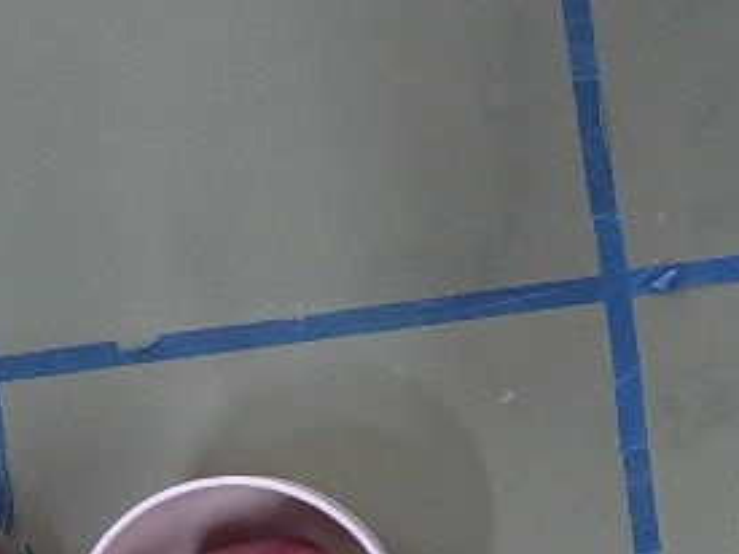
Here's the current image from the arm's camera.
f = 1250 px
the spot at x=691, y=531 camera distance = 445 millimeters
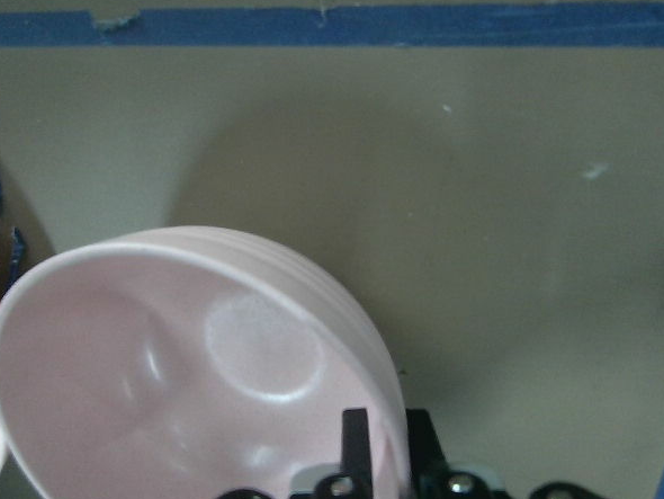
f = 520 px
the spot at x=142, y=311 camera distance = 170 millimeters
